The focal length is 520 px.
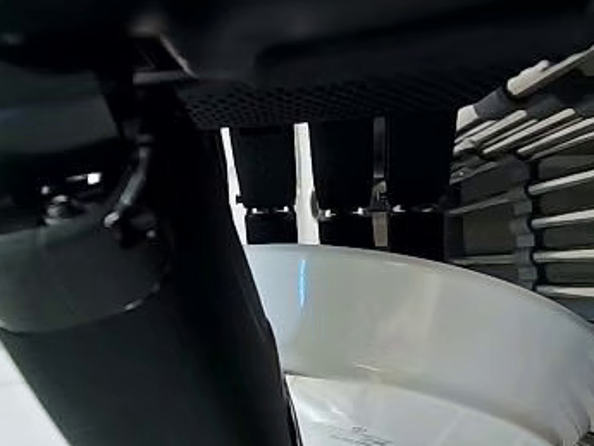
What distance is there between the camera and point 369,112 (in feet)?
0.305

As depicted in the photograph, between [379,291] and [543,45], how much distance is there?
0.071 m

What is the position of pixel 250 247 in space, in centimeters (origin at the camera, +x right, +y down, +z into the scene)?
(-1.2, 0.6, 13.2)

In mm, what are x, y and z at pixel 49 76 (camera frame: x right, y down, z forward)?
(-23, -14, 50)

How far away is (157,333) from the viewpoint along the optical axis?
5.7 cm

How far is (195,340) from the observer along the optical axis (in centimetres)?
6.0

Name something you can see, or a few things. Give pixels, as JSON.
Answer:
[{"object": "plate", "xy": [439, 364]}]

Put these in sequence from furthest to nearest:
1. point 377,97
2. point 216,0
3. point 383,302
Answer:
1. point 383,302
2. point 377,97
3. point 216,0

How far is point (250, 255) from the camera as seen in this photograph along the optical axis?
13.0cm

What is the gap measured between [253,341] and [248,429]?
0.50 inches

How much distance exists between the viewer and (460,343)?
11.9cm

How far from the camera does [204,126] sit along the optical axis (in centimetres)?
8.1

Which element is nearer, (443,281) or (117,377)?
(117,377)

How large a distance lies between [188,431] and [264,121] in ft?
0.163

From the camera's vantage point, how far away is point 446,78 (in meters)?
0.077

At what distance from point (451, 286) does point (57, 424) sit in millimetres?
88

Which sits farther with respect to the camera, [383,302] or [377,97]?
[383,302]

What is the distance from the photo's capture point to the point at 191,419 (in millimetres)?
64
